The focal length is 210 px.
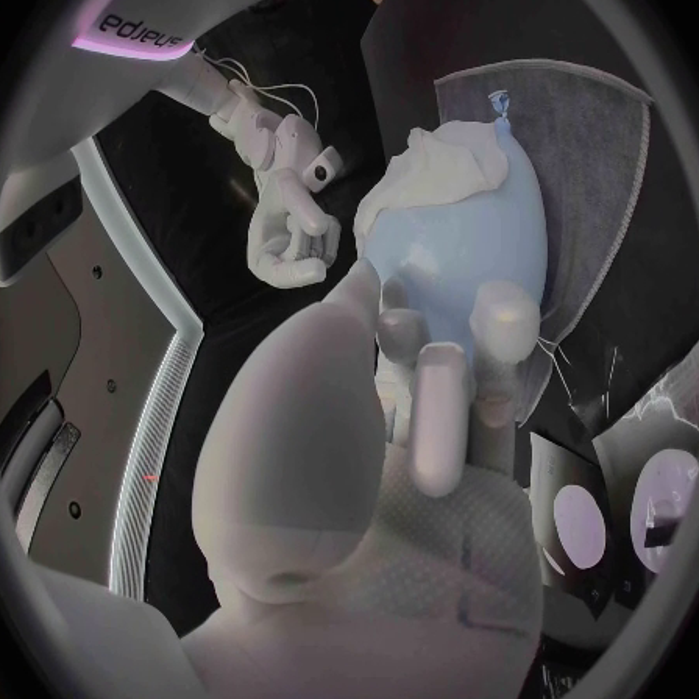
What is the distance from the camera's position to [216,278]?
3.777ft

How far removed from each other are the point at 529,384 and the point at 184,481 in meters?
1.290

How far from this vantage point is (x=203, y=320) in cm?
132.4

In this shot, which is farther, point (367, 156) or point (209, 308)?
point (209, 308)

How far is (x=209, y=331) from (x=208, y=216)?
2.127 feet

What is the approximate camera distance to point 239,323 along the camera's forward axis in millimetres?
1204

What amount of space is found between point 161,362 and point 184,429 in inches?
14.47

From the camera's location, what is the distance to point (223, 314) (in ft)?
4.224

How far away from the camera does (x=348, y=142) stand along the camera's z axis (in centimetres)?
83.5

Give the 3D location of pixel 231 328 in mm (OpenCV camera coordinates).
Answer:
(-743, -104, 1213)

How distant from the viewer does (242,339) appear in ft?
3.671

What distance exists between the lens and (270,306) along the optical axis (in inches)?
45.87

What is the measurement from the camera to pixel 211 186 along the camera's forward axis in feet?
2.709

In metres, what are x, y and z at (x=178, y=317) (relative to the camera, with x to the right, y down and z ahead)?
(-1.139, -0.165, 1.135)

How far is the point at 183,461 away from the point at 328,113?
156.0 centimetres

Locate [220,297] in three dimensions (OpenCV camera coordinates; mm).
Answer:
(-856, -275, 1239)

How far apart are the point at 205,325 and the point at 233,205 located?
0.766 meters

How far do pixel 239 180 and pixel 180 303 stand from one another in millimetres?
802

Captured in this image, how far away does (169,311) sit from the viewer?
1.069 meters
